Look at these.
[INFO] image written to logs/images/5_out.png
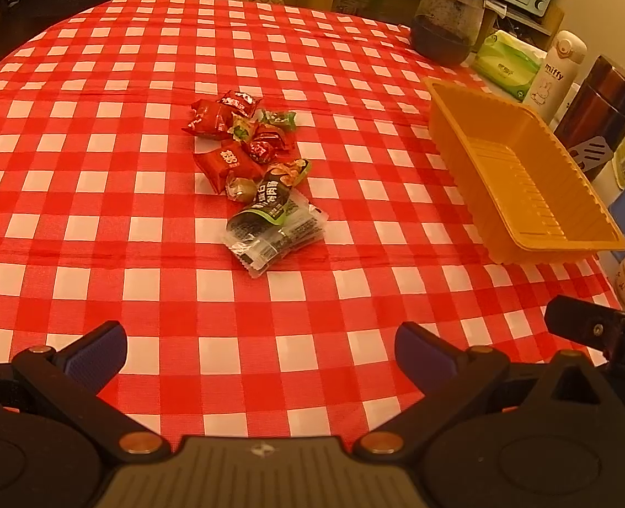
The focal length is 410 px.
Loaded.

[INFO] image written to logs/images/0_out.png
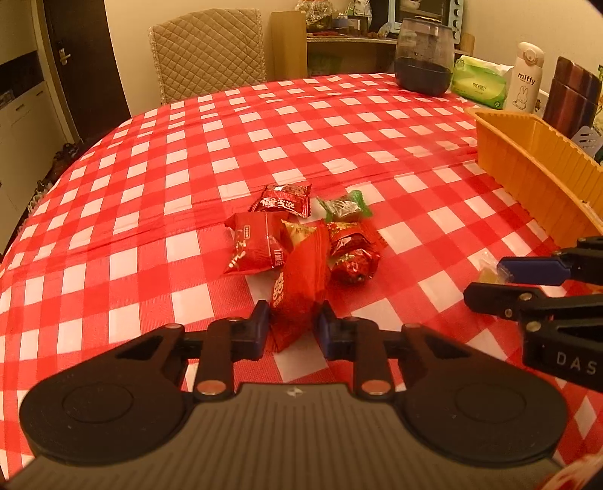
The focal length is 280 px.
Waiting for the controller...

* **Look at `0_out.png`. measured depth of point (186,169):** 11.7in.
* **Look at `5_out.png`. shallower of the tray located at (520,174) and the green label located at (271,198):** The green label.
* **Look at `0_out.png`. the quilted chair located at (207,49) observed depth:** 33.7in.
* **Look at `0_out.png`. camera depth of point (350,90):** 18.6in.
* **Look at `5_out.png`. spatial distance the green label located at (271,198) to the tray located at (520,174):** 15.5in.
